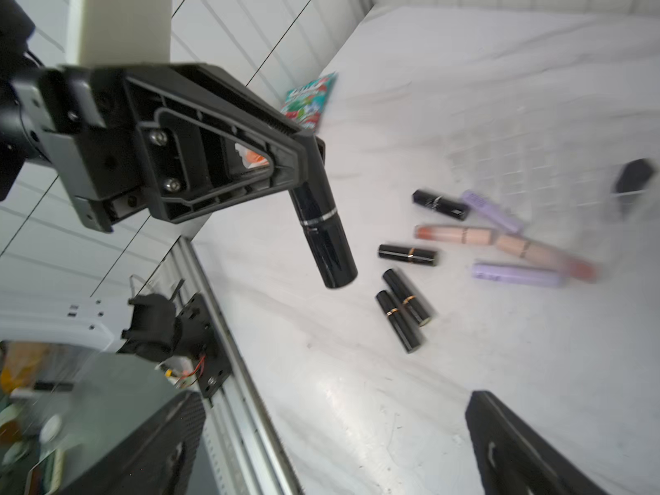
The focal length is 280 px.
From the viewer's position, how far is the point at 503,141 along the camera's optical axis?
37.9cm

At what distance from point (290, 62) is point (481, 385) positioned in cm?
72.2

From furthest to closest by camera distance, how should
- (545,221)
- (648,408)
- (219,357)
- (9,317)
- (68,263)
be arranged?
(68,263) → (219,357) → (9,317) → (545,221) → (648,408)

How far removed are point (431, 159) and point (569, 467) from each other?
41.8 centimetres

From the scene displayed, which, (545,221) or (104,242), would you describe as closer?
(545,221)

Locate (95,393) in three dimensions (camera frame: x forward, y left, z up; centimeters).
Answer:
(66.6, 55.7, -32.4)

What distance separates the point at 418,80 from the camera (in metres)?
0.505

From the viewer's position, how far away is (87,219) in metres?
0.141

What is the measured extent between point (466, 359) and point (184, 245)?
26.23 inches

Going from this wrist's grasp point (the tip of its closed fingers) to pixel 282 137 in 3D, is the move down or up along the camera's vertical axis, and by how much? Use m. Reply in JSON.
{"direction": "up", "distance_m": 0.095}

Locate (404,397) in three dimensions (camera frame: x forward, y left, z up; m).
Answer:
(0.327, -0.088, -0.165)

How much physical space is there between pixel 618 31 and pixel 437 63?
23.4 centimetres

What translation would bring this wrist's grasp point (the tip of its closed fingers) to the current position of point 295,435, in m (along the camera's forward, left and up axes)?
(0.284, 0.049, -0.189)

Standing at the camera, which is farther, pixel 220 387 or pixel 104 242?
pixel 104 242

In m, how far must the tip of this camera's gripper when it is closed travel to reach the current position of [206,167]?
0.116

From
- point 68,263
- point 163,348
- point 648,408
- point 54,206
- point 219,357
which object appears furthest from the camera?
point 68,263

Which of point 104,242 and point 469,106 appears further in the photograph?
point 104,242

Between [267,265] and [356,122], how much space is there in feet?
1.025

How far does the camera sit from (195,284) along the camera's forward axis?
620 mm

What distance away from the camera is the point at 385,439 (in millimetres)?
321

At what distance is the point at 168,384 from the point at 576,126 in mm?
764

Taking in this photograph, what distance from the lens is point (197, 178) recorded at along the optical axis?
0.137 meters

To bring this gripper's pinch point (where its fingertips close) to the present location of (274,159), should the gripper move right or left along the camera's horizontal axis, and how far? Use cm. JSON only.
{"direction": "left", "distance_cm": 2.7}

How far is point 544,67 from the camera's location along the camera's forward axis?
0.388 meters

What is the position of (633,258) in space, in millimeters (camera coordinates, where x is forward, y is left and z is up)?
(266, -297, -10)

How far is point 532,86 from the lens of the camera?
386mm

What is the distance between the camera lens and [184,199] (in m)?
0.139
